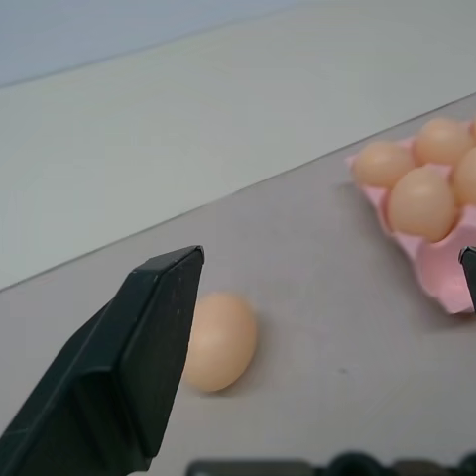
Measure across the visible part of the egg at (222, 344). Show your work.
Actual span ≈ 4.6 cm
Endpoints: (214, 392), (232, 293)
Span in the image = √((232 − 214)² + (392 − 293)²) = 101 px
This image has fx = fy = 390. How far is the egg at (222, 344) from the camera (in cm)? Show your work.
Distance = focal length × actual span ÷ span in the image = 390 × 4.6 ÷ 101 = 17.8 cm
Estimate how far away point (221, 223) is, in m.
0.27
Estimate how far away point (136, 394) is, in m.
0.06
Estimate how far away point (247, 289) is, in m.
0.23
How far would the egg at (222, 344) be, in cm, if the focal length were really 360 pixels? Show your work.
Distance = focal length × actual span ÷ span in the image = 360 × 4.6 ÷ 101 = 16.4 cm
